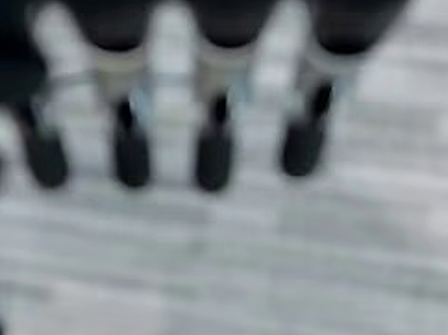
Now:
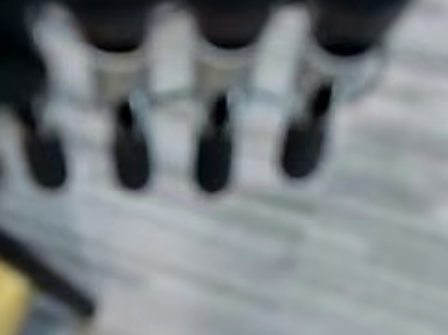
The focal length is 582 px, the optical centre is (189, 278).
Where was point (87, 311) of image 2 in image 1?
out of view
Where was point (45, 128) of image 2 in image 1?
on the gripper
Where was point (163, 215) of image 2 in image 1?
[59, 219]
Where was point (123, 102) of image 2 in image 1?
on the gripper
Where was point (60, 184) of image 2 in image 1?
on the gripper
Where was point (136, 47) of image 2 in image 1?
on the gripper
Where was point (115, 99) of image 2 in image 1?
on the gripper
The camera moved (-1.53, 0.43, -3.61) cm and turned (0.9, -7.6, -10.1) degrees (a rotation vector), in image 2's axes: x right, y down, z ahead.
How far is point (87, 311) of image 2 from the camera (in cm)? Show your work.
In image 1: out of view, so can't triangulate
Estimated depth ≈ 68.4 cm
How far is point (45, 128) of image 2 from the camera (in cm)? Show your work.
In image 1: it moves with the camera, so can't triangulate
Estimated depth ≈ 14.6 cm
